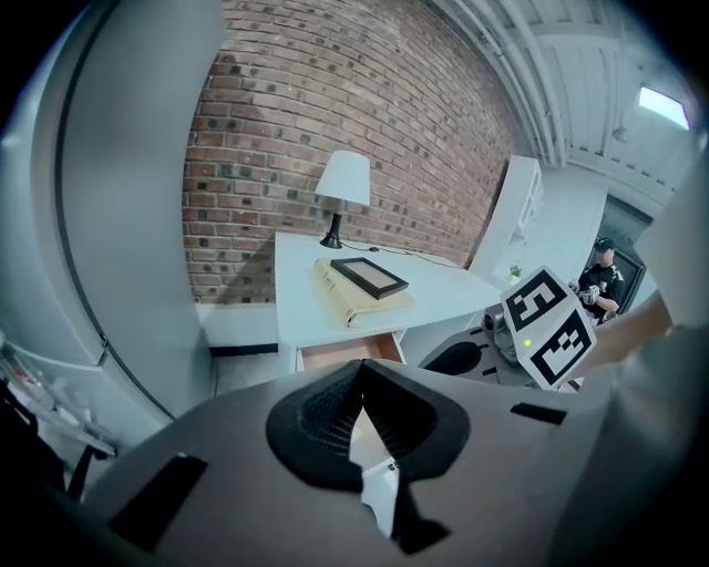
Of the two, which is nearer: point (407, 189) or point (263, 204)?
point (263, 204)

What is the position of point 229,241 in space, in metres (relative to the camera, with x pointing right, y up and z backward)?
(-0.536, 0.165, -0.596)

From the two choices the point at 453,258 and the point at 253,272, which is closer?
the point at 253,272

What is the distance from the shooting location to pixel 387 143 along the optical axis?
673mm

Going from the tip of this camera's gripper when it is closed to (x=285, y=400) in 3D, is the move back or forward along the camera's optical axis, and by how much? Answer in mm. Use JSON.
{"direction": "back", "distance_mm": 52}

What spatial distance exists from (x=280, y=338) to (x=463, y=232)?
1583 mm

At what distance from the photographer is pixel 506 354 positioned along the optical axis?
4.56 inches

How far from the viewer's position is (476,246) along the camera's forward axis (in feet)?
4.935

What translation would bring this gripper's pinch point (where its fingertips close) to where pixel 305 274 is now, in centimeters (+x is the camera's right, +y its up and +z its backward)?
(-13.9, 7.1, -29.8)

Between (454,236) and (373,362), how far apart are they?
1487 mm

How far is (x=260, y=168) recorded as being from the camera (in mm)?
519

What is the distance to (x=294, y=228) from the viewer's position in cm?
70.3

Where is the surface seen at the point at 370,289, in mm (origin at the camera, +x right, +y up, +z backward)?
(24, -16, -312)

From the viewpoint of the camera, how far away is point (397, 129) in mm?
649

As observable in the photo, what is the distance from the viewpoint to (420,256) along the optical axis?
40.93 inches

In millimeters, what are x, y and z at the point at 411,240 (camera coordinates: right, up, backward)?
(359, 269, -1072)

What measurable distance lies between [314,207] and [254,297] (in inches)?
20.93

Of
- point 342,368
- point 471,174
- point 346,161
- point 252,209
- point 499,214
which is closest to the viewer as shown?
point 342,368

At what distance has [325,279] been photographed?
0.349 m

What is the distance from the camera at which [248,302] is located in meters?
0.768

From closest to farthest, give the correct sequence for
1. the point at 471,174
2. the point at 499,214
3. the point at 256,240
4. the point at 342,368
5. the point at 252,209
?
the point at 342,368, the point at 252,209, the point at 256,240, the point at 471,174, the point at 499,214

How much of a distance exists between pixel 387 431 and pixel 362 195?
2.042 feet

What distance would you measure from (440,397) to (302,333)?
220mm

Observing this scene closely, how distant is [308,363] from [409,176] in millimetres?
992

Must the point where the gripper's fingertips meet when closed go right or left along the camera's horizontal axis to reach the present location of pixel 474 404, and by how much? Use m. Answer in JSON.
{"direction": "right", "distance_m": 0.038}

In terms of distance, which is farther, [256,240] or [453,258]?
[453,258]

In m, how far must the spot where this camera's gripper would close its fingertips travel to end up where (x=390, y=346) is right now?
0.426
